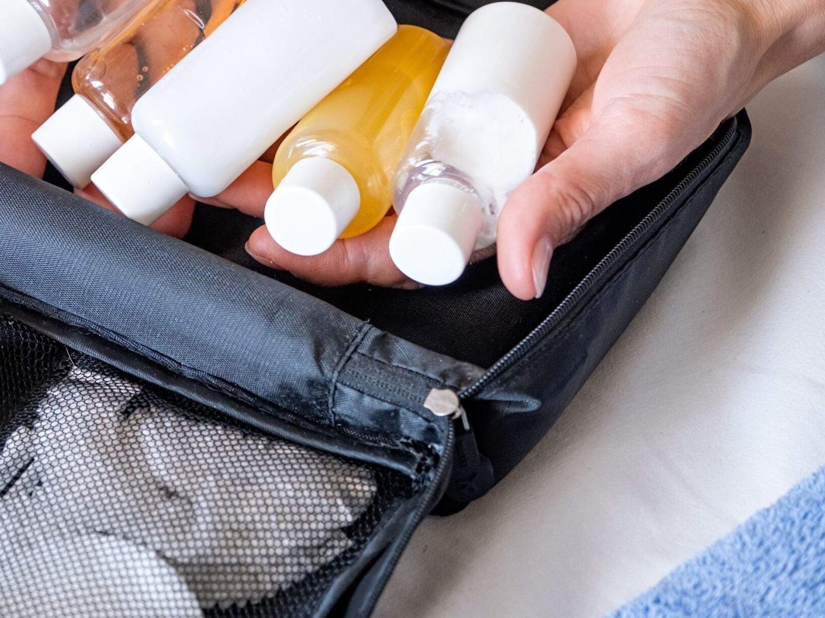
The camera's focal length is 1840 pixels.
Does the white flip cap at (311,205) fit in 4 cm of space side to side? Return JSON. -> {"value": true}
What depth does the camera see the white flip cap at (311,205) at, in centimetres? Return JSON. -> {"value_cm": 46.0}
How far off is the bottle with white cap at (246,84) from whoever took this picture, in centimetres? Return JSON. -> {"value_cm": 48.6}
